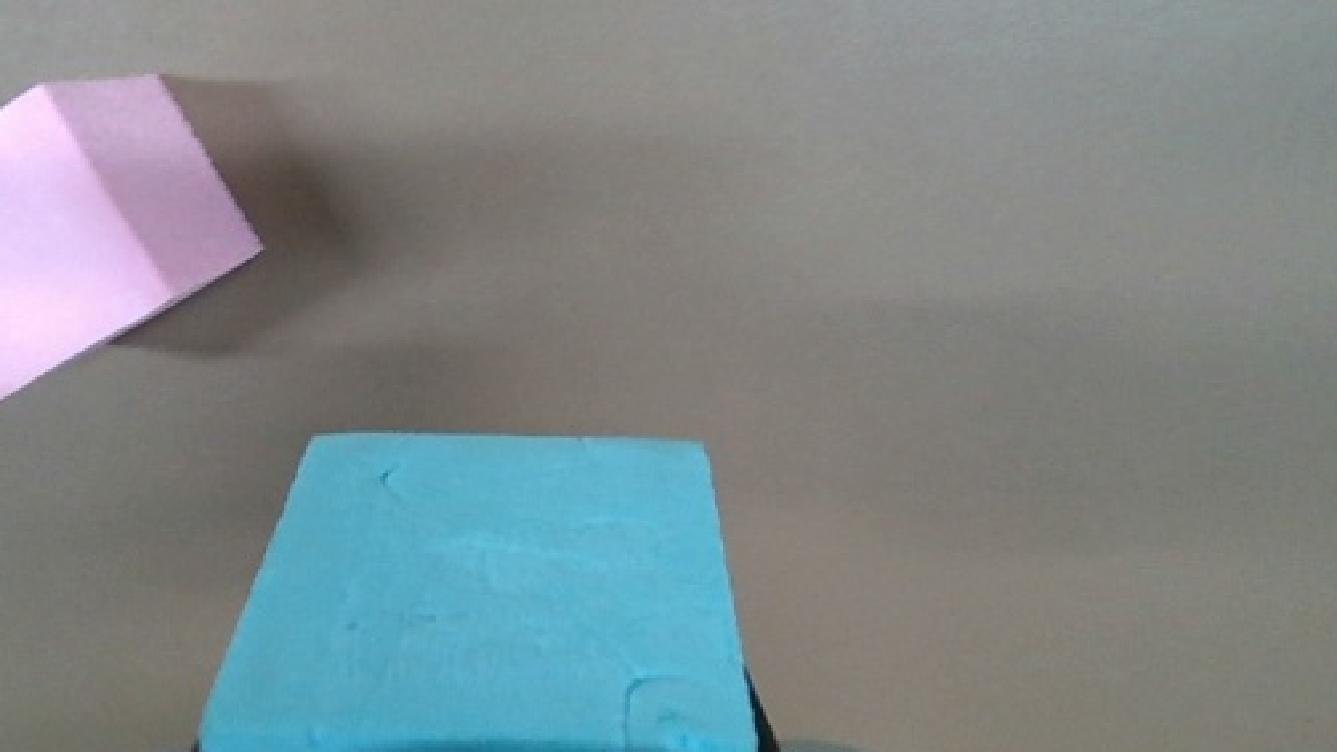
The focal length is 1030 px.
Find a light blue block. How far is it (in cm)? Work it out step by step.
Position in the image: (477, 721)
Edge pixels: (216, 685), (745, 685)
Size in pixels = 745 - 216 = 529 px
Physical size ≈ 6.0 cm
Distance from the camera = focal length × physical size / size in pixels = 1030 × 6.0 / 529 = 11.7 cm
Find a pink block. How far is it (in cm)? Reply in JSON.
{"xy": [75, 216], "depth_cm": 24.1}
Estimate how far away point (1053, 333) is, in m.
0.289
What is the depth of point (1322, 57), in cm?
26.4
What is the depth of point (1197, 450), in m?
0.293
